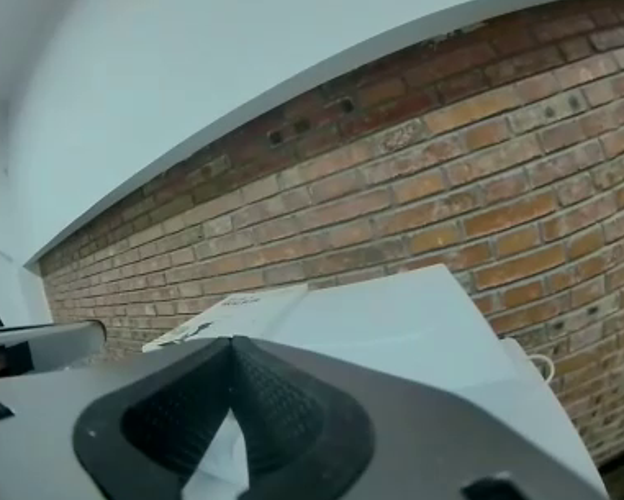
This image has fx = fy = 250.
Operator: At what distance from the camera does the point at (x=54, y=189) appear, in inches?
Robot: 29.6
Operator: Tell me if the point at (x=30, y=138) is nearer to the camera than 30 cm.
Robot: no
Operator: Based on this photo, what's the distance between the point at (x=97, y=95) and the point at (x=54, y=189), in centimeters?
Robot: 58.8
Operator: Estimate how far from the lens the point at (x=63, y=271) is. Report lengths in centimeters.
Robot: 114.6
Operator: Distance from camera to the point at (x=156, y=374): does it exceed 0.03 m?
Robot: yes
